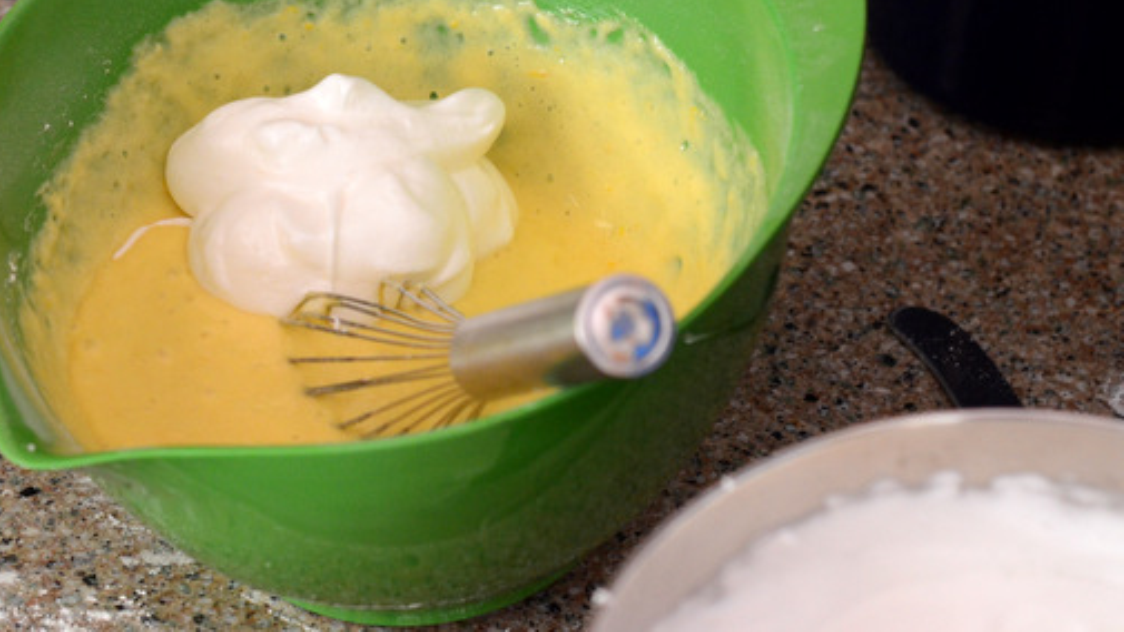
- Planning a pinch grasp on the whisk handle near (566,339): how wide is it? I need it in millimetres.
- 23 millimetres
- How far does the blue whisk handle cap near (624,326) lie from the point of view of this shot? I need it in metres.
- 0.625 metres
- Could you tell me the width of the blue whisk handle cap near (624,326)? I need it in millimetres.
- 25 millimetres
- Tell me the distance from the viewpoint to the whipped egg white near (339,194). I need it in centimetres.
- 80.8 centimetres
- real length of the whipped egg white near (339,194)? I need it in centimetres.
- 10.4 centimetres
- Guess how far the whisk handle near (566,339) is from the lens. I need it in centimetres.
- 63.6 centimetres
